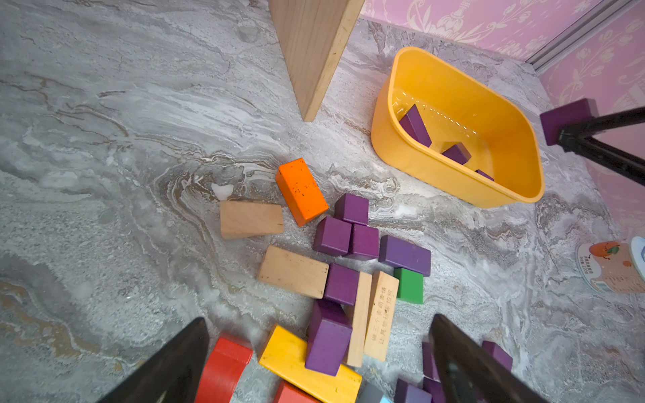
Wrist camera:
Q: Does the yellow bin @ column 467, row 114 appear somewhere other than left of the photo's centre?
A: yes
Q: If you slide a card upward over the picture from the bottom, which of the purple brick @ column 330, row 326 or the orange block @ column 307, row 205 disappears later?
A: the orange block
